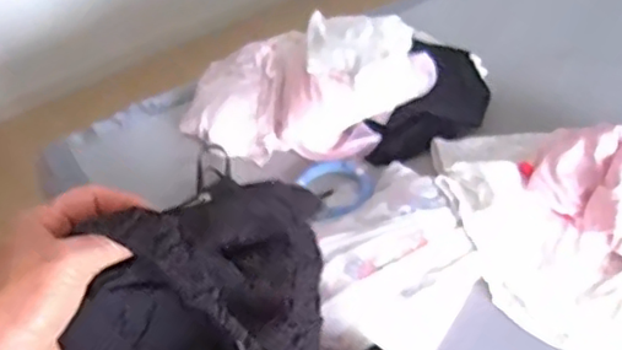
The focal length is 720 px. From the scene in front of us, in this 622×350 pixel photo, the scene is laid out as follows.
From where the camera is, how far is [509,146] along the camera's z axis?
1.25 m

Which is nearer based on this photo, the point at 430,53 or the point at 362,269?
the point at 362,269

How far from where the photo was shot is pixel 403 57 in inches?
47.81

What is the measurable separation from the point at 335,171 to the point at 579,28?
29.27 inches

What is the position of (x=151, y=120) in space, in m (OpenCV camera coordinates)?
(-0.306, -0.103, 1.374)

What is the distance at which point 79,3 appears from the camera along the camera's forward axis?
2.33 m

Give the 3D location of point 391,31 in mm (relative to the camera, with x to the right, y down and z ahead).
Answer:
(144, -255, 1302)

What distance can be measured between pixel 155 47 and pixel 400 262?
159.0 centimetres

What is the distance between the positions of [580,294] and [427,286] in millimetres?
225

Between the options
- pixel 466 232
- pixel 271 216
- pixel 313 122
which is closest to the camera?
pixel 271 216

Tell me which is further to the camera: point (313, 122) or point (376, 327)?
point (313, 122)

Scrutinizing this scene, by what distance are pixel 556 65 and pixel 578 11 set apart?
0.18m

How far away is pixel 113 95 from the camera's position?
8.084ft

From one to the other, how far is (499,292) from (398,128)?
345mm

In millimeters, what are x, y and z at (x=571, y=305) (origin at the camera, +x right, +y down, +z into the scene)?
(376, 189, 1052)

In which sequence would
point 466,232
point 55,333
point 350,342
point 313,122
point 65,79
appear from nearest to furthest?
point 55,333 < point 350,342 < point 466,232 < point 313,122 < point 65,79

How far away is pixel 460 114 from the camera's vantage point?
1.31m

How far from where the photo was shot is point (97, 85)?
247.0 centimetres

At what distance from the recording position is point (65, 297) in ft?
1.16

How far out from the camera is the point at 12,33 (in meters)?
2.33

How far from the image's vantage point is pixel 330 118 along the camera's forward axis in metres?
1.25

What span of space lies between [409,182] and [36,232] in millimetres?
853

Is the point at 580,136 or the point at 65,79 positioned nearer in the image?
the point at 580,136
